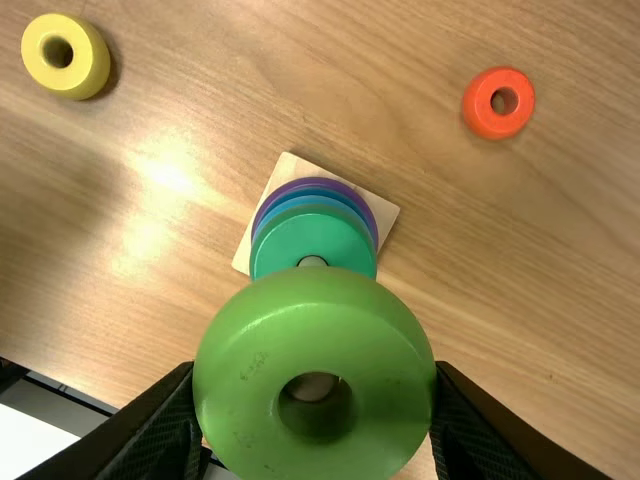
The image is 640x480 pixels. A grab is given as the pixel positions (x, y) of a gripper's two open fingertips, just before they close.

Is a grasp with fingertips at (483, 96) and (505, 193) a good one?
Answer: No

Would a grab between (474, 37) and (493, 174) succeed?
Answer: Yes

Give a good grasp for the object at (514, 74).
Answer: [[478, 55], [501, 155]]

